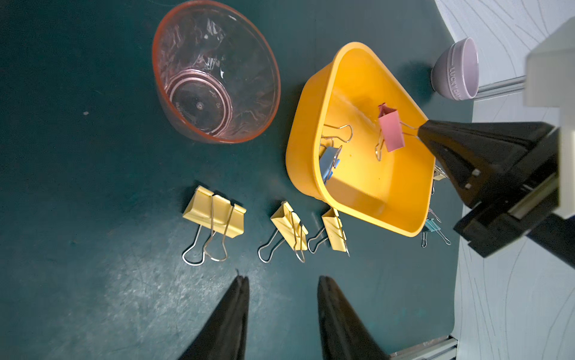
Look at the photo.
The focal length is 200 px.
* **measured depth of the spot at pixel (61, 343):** 5 inches
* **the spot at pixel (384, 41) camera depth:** 14 inches
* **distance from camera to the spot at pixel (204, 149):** 7 inches
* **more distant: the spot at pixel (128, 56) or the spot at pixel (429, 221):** The spot at pixel (429, 221)
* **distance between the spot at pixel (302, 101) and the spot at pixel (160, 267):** 8 inches
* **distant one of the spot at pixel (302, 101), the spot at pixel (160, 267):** The spot at pixel (302, 101)
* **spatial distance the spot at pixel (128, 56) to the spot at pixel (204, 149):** 3 inches
